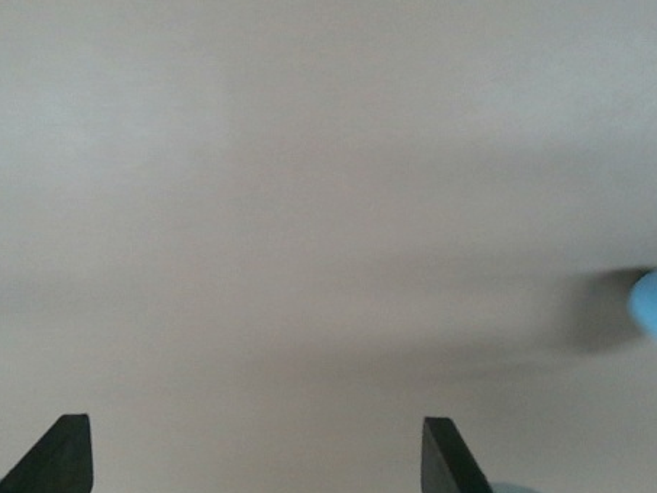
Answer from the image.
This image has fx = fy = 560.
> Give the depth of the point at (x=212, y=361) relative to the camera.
Approx. 51.9 cm
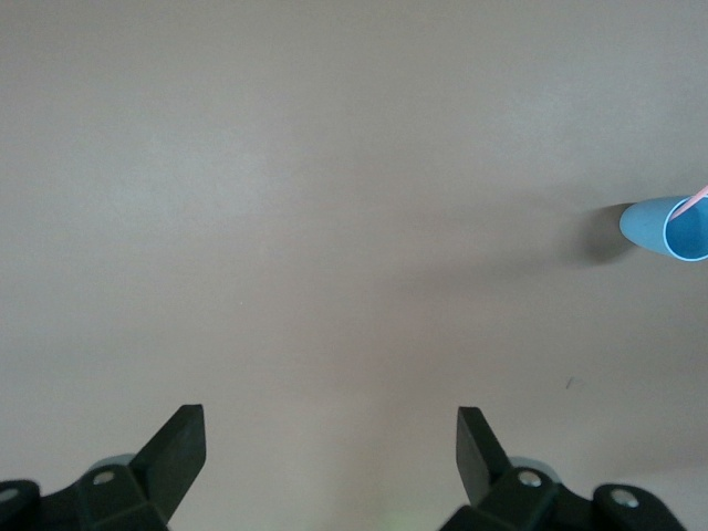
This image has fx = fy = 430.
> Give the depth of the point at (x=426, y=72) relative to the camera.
Approx. 55.8 cm
